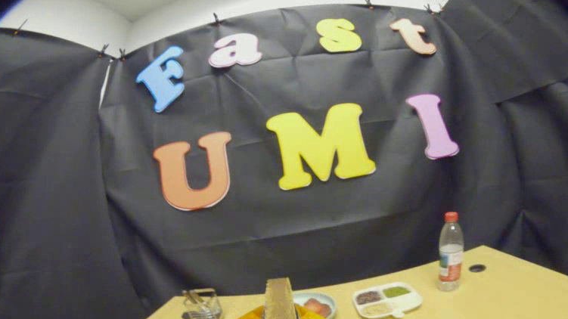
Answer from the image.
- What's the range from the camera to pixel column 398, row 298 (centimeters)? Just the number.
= 45.7
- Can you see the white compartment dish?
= yes
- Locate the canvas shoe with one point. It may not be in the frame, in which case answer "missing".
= missing
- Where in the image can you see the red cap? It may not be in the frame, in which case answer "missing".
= column 451, row 218
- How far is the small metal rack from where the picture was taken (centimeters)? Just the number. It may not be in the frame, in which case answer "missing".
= 46.4
